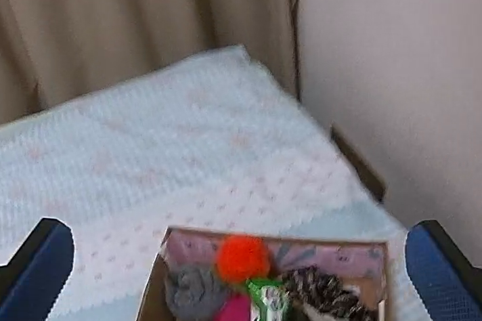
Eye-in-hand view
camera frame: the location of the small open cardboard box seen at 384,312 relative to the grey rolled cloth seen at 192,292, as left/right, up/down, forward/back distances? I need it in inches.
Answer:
10 inches to the right; 0 inches down; 3 inches back.
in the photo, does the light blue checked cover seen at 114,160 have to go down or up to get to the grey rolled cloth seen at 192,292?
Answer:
Down.
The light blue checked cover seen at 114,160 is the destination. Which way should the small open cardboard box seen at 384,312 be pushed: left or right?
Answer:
Left.
